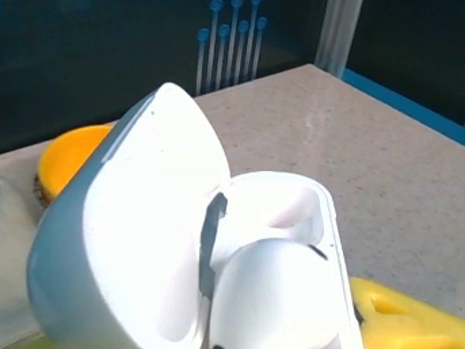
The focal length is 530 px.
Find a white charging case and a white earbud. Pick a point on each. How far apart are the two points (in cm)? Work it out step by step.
White charging case: at (118, 268), depth ≈ 5.6 cm
White earbud: at (278, 303), depth ≈ 6.0 cm
Gap in the image plane ≈ 1.8 cm
Depth gap = 6.0 - 5.6 = 0.4 cm
Distance = √(gap in the image plane² + depth gap²) = √(1.8² + 0.4²) = 1.8 cm
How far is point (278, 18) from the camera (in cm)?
79.5
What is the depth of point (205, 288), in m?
0.070
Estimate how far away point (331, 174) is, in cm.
61.8
